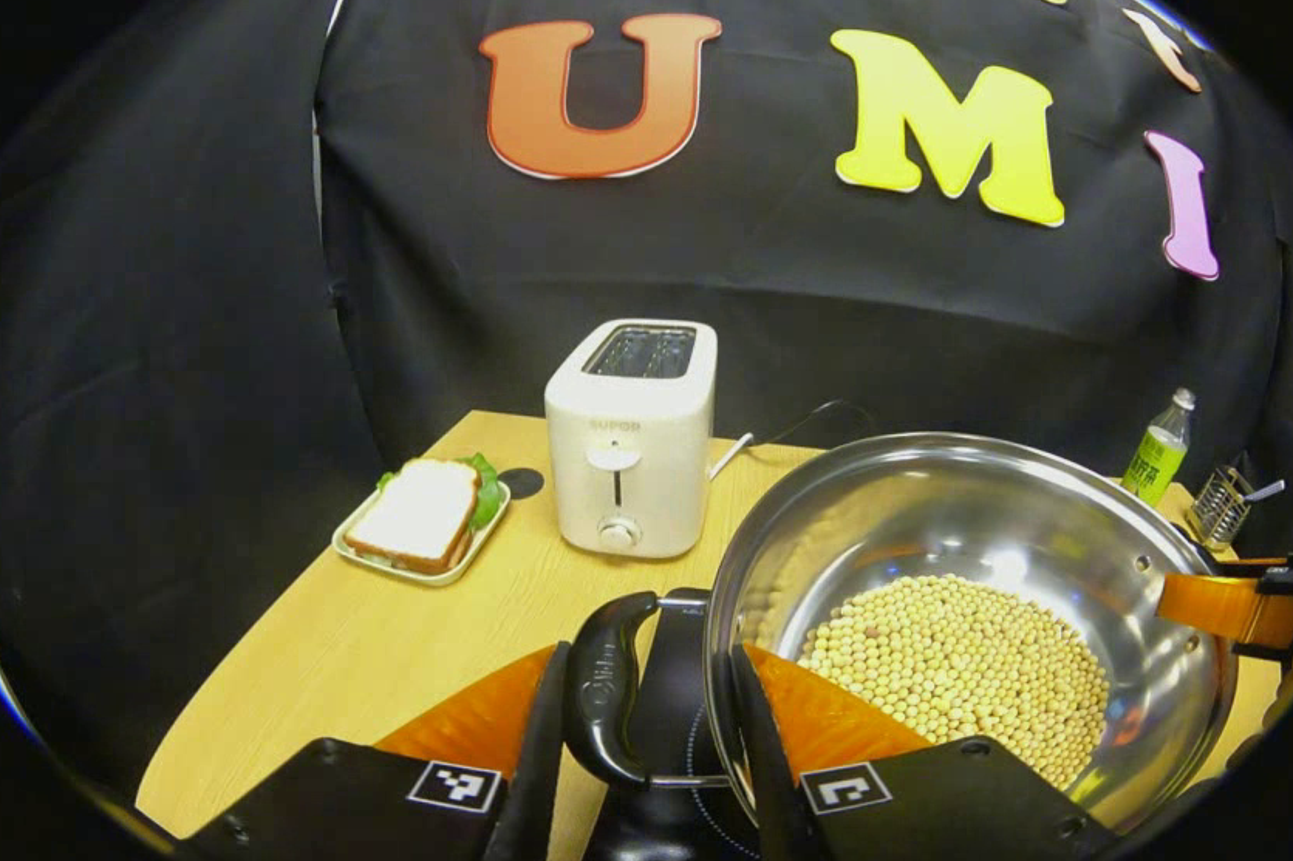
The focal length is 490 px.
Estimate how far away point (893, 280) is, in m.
0.539
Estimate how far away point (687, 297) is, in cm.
58.9
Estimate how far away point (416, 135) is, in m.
0.474
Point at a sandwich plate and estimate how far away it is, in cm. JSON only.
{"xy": [364, 558], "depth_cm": 33.1}
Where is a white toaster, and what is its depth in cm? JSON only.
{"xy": [631, 384], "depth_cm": 34.3}
